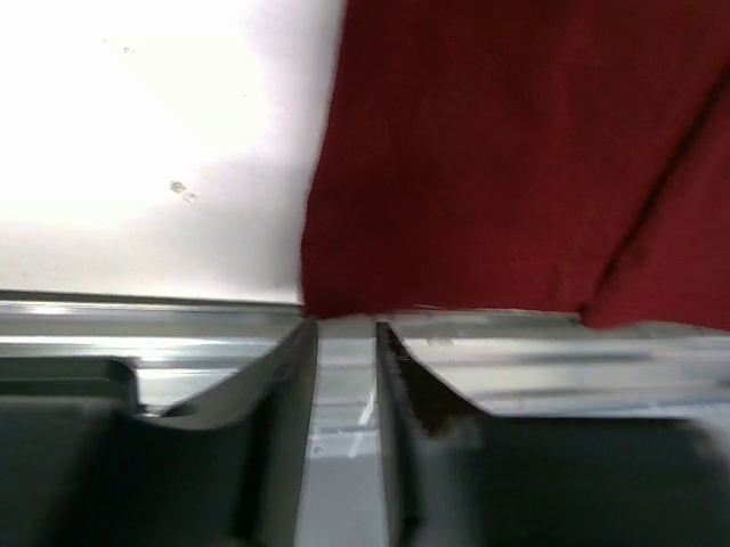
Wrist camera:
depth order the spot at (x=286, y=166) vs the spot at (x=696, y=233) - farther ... The spot at (x=696, y=233)
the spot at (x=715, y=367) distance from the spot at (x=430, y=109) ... 27.7cm
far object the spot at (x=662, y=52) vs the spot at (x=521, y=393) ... The spot at (x=521, y=393)
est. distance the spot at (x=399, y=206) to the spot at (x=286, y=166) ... 4.2cm
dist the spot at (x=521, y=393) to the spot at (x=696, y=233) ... 11.8cm
